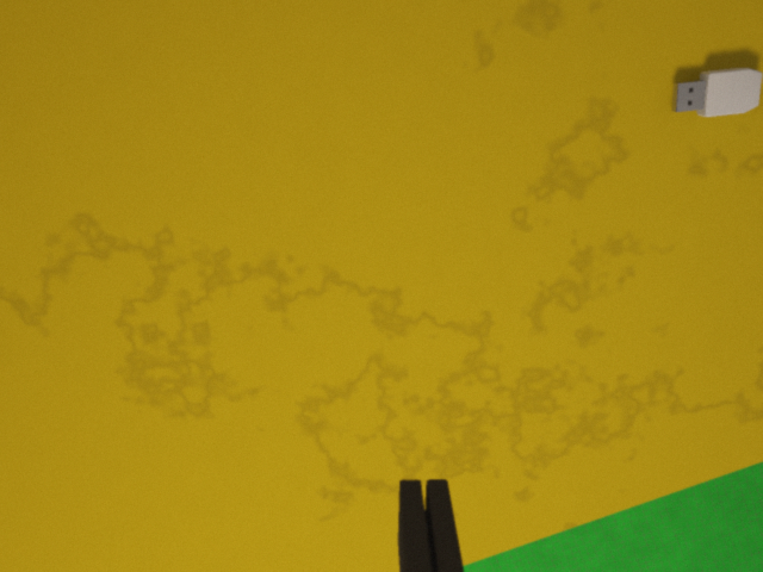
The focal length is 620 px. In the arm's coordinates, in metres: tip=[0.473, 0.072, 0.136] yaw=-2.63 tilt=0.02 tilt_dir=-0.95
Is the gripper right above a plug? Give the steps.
Plug: pixel (719, 92)
Where the gripper would land: (387, 218)
Gap right in the picture: about 0.138 m
Gap up in the picture: about 0.059 m
Picture right, in the arm's axes = (cos(yaw), sin(yaw)) = (cos(-2.63), sin(-2.63)) = (-0.872, -0.490)
Picture up, in the arm's axes = (-sin(yaw), cos(yaw)) = (0.490, -0.872)
Move = gap right * picture right + gap up * picture up = 0.138 * (-0.872, -0.490) + 0.059 * (0.490, -0.872) = (-0.091, -0.119) m
Target = tip + move = (0.473, 0.072) + (-0.091, -0.119) = (0.382, -0.047) m
Length of the move = sqrt((-0.091)^2 + (-0.119)^2) = 0.150 m
Lined up (within 0.02 m)? 0.150 >= 0.02, so no
